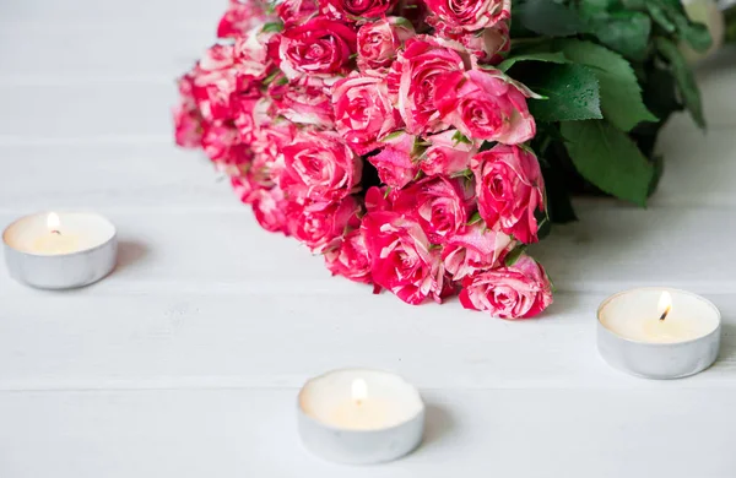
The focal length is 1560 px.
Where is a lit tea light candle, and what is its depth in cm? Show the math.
Pixel: (659, 332)
Opposite edges: (598, 329), (719, 336)
Size in the image = sqrt((719 - 598)^2 + (336 - 329)^2) = 121 px
True size: about 4.0 cm
Distance from the camera = focal length * true size / size in the image = 1560 * 4.0 / 121 = 51.6 cm
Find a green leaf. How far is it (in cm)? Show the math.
Pixel: (611, 82)
Opposite edges: (573, 39), (640, 121)
Size in the image = sqrt((640 - 573)^2 + (121 - 39)^2) = 106 px
True size: about 4.0 cm
Distance from the camera = focal length * true size / size in the image = 1560 * 4.0 / 106 = 58.9 cm
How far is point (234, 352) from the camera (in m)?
0.525
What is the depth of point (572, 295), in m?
0.559
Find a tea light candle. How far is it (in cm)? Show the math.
Pixel: (360, 416)
Opposite edges: (298, 413), (423, 419)
Size in the image = sqrt((423 - 298)^2 + (419 - 413)^2) = 125 px
True size: about 3.8 cm
Distance from the camera = focal length * true size / size in the image = 1560 * 3.8 / 125 = 47.4 cm
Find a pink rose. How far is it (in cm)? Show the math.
Pixel: (509, 190)
Opposite edges: (496, 145), (525, 243)
Size in the image = sqrt((525 - 496)^2 + (243 - 145)^2) = 102 px
True size: about 3.3 cm
Distance from the camera = focal length * true size / size in the image = 1560 * 3.3 / 102 = 50.5 cm
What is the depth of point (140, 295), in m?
0.563
